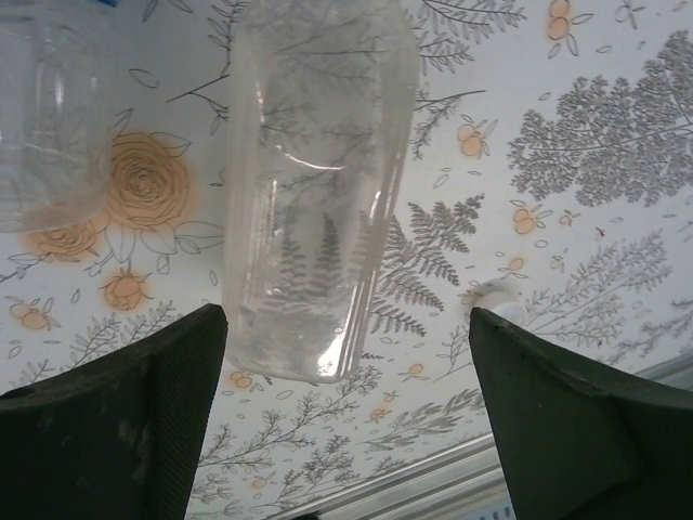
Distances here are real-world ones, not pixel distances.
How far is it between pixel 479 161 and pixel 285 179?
0.317ft

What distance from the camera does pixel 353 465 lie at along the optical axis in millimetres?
303

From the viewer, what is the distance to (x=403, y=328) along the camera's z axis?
0.826 feet

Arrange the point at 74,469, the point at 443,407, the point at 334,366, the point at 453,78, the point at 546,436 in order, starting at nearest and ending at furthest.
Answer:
the point at 74,469
the point at 546,436
the point at 453,78
the point at 334,366
the point at 443,407

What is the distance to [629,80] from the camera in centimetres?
20.7

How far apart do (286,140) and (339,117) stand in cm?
2.6

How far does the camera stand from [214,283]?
0.214m

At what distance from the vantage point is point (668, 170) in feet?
0.774

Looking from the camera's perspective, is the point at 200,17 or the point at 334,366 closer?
the point at 200,17

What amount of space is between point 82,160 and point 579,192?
0.245 m

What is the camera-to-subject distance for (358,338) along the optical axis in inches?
9.79

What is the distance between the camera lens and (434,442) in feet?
1.013

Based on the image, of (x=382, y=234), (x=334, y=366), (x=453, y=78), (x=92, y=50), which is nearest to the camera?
(x=92, y=50)

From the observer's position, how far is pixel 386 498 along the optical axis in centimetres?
33.0

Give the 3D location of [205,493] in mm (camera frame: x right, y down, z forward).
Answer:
(-93, 158, 286)

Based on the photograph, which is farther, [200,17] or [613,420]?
[200,17]

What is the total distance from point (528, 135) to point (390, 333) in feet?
0.426

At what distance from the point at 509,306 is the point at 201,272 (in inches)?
7.07

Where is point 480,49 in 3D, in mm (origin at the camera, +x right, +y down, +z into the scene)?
(61, -93, 186)

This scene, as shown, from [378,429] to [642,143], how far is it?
0.233 meters

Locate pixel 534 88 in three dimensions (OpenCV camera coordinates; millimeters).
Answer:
(91, -82, 199)

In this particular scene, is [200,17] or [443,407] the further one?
[443,407]

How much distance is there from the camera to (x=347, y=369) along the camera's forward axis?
25.8 cm
